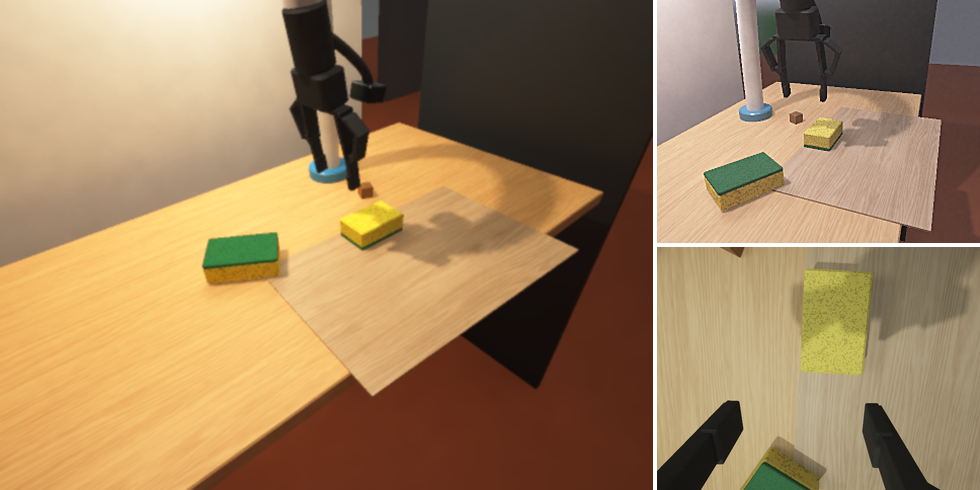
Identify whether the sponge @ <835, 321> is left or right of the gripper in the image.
right

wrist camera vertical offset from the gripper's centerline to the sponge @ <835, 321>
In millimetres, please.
up 40 millimeters

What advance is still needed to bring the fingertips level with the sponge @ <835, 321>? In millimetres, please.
89 millimeters

